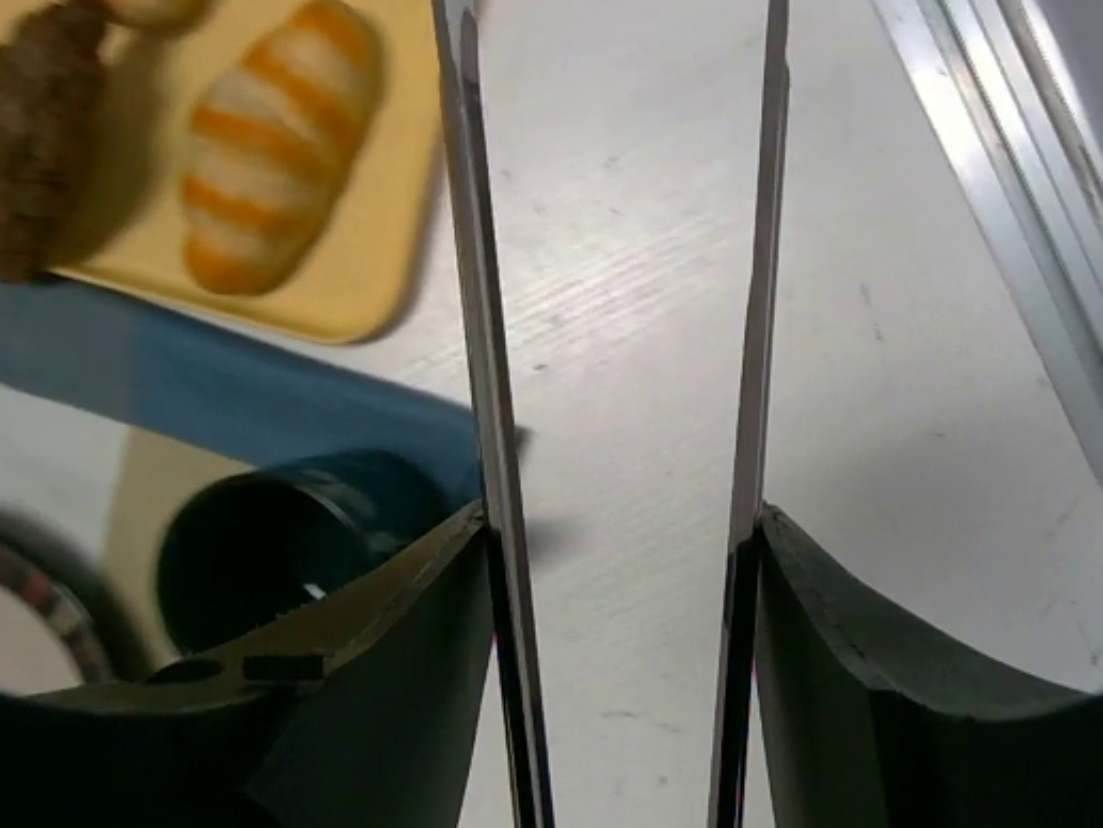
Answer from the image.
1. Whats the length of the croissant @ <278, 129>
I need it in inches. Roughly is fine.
5 inches or so.
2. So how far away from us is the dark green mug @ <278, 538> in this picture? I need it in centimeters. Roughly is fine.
Depth: 36 centimeters.
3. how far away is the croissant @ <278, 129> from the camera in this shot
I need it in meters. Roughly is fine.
Around 0.33 meters.
